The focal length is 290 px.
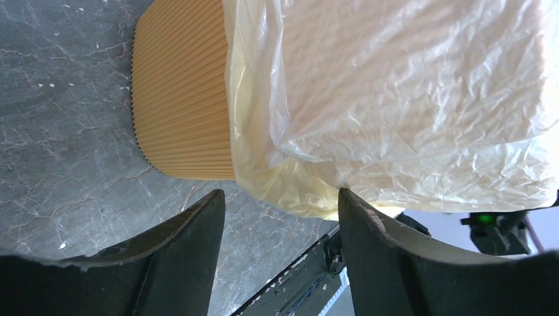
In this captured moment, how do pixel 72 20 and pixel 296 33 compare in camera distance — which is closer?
pixel 296 33

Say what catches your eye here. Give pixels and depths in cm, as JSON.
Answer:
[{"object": "trash bin", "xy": [180, 99], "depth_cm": 21.1}]

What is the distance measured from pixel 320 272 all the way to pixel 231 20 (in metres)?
0.483

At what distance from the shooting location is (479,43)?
0.330 ft

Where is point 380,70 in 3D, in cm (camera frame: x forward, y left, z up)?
(10.9, -3.7, 3.4)

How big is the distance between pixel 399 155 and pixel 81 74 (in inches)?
10.70

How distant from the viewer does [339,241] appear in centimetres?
55.7

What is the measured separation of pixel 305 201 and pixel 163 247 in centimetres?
8.4

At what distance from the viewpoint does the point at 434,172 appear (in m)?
0.123

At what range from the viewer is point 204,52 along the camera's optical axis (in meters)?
0.187

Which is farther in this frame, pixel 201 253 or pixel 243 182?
pixel 243 182

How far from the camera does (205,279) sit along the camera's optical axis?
11.0 cm

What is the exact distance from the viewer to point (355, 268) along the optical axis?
0.363 feet

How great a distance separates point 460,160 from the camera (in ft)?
0.385

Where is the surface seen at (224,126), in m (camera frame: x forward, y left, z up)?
(0.187, 0.039, 0.021)

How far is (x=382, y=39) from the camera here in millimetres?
105

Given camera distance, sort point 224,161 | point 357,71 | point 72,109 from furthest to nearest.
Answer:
point 72,109, point 224,161, point 357,71

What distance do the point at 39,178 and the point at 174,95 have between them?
0.413 ft
